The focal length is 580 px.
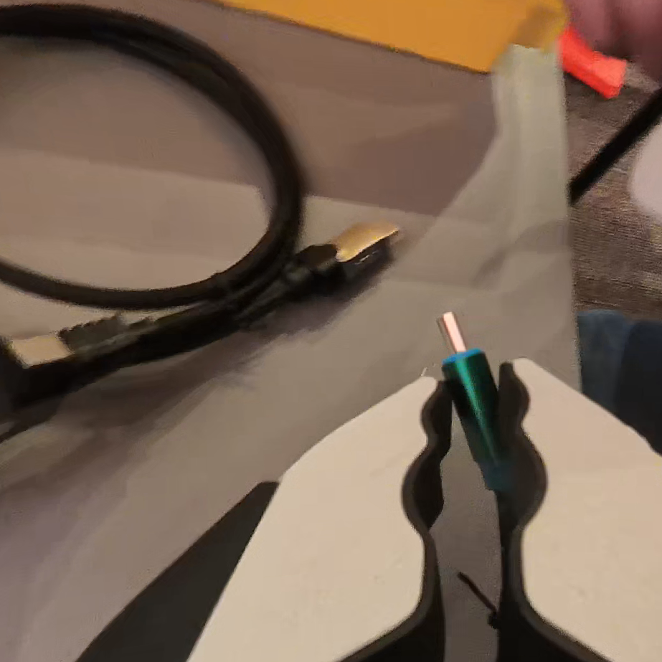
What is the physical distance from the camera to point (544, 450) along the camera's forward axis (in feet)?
0.296

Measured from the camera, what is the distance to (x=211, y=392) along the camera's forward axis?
240 millimetres

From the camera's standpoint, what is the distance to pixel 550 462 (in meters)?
0.087

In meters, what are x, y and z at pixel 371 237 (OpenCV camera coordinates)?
(0.022, -0.038, 0.259)

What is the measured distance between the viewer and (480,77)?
32.6 cm

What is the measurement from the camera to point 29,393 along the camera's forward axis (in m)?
0.176

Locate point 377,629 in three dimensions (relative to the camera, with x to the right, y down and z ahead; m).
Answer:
(0.006, 0.036, 0.065)

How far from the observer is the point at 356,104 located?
303 millimetres

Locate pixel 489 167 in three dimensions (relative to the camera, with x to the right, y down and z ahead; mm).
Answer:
(86, -83, 306)

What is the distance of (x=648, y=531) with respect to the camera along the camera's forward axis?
0.231 feet

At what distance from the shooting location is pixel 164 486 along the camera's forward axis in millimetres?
224

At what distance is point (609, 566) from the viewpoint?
0.219 ft
